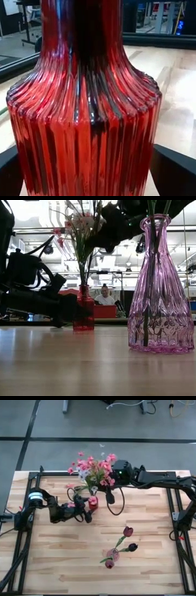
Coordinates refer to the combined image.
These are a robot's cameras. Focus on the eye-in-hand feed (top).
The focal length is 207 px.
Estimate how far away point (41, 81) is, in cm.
7.0
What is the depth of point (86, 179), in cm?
6.9
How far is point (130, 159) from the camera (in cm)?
7.0
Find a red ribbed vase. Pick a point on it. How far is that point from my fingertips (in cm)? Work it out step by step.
Where the fingertips would meet: at (88, 152), depth ≈ 11.0 cm
Red ribbed vase: at (83, 127), depth ≈ 6.0 cm
Ahead = object depth − fingertip depth = 6.0 − 11.0 = -5.0 cm
Right of the fingertips ≈ -0.6 cm
Down from the fingertips ≈ -1.6 cm
Straight-line distance = √(ahead² + right² + down²) = √((-5.0)² + (-0.6)² + (-1.6)²) = 5.3 cm
